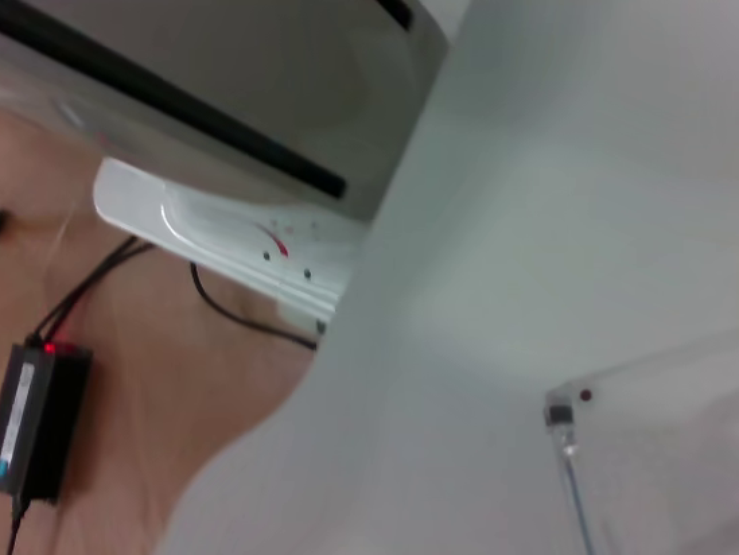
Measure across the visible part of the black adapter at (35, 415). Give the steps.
Actual size ~ 21.0 cm
Edges: (15, 499), (54, 343)
Size in the image = sqrt((54 - 15)**2 + (499 - 343)**2) = 161 px
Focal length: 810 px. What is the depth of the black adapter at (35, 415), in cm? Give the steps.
Distance from the camera = focal length * actual size / size in the image = 810 * 21.0 / 161 = 105.7 cm
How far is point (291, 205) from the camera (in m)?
0.655
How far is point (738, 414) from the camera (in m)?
0.215
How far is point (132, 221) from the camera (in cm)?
92.0
